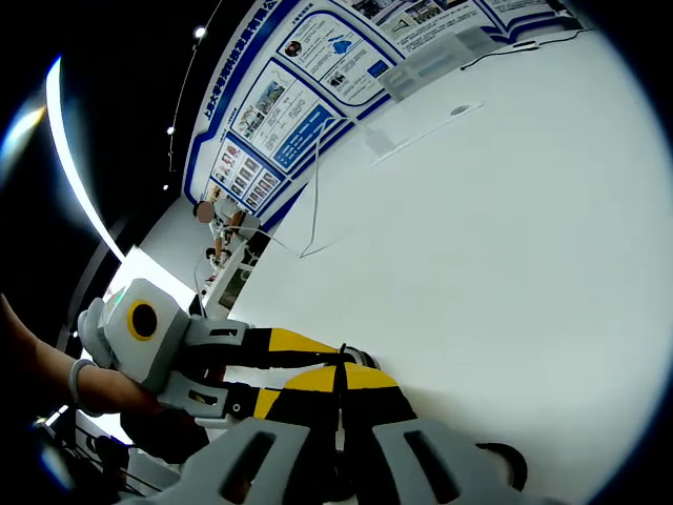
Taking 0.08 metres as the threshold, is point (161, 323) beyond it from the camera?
Yes.
